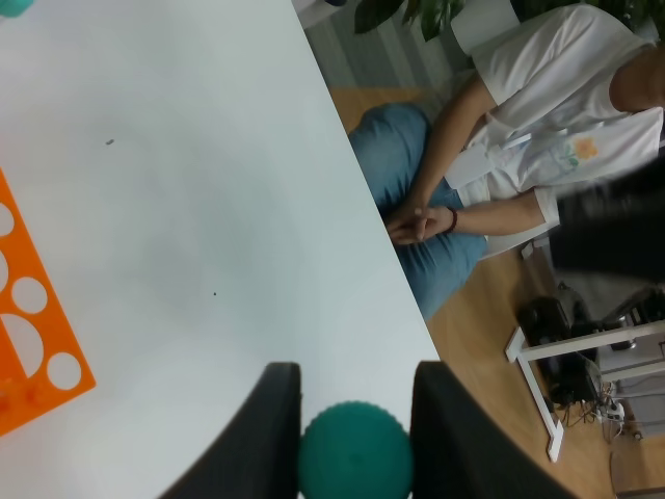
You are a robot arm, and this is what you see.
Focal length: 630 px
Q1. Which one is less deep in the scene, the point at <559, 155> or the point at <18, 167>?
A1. the point at <18, 167>

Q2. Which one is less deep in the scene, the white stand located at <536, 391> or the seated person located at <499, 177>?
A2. the seated person

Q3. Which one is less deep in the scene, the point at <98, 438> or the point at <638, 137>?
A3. the point at <98, 438>

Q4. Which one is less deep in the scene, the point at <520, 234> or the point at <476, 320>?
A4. the point at <520, 234>

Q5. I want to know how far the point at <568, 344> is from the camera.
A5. 2.83 m

